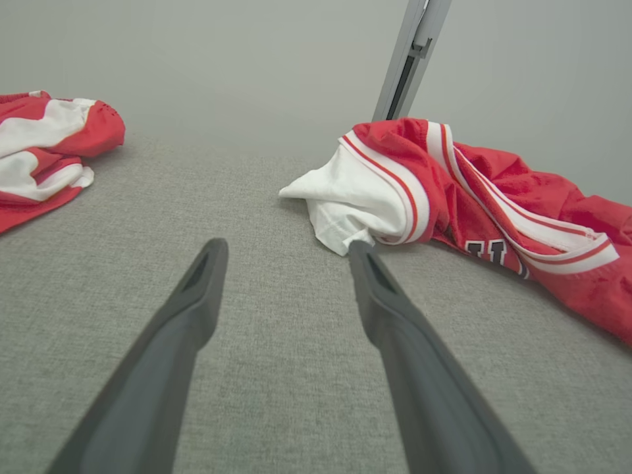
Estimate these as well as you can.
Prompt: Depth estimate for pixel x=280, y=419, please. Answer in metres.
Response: 0.148

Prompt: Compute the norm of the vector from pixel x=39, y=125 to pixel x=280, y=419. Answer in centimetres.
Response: 28.8

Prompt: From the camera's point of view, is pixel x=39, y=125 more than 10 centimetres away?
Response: yes

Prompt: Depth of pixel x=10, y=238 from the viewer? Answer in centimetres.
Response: 19.3

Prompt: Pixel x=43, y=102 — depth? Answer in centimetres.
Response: 26.5

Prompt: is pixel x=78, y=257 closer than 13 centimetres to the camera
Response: no

